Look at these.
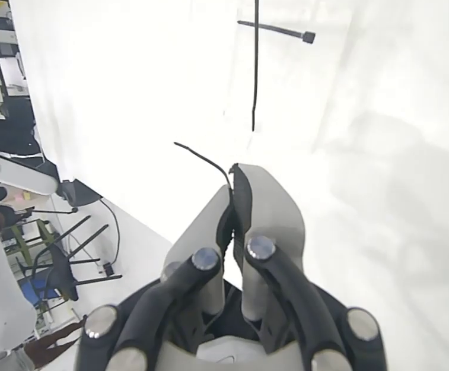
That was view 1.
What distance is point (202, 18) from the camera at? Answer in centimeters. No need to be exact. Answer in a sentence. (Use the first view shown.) Its depth is about 23 cm.
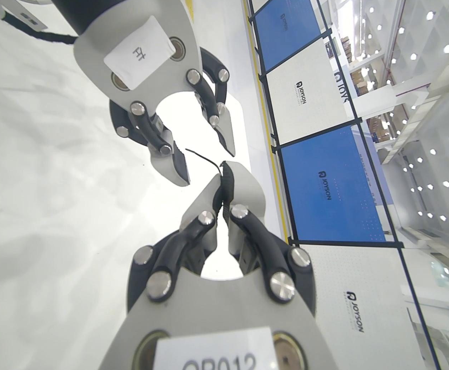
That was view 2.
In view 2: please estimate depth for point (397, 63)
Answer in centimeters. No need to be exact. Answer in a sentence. The depth is 365 cm.
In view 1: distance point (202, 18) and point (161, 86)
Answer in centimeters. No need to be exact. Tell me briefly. 9 cm
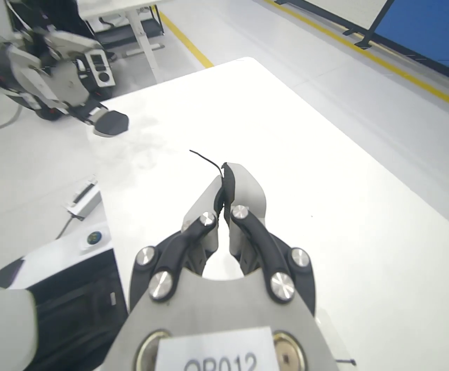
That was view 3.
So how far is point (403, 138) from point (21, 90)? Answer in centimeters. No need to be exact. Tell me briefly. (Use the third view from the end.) Around 362 cm.
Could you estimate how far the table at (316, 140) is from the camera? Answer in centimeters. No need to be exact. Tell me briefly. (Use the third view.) 39 cm or so.
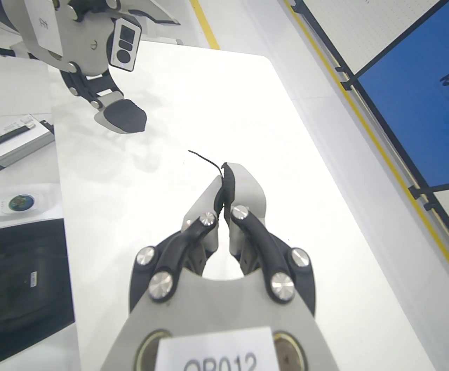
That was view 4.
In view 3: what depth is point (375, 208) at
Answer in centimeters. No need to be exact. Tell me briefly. 32 cm from the camera.
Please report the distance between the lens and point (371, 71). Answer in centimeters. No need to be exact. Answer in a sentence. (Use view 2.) It's about 398 cm away.
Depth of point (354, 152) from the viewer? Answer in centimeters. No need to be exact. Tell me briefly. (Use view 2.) Close to 187 cm.
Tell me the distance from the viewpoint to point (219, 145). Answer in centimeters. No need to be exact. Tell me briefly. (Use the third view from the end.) 46 cm, roughly.
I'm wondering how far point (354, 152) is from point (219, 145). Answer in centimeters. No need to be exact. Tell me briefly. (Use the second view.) Approximately 212 cm.
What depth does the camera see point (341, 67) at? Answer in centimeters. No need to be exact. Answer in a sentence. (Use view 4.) The depth is 190 cm.
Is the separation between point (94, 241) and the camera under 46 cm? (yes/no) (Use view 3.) no
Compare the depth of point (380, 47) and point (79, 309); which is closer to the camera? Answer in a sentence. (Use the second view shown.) Point (79, 309) is nearer.
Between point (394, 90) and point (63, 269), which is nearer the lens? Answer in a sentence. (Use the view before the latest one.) Point (63, 269) is closest.
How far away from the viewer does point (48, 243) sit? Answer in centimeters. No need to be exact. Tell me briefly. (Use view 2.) Somewhere near 18 cm.
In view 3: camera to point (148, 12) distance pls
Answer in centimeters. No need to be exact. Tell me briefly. 199 cm.
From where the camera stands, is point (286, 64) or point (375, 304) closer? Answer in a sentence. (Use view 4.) It looks like point (375, 304) is nearer.
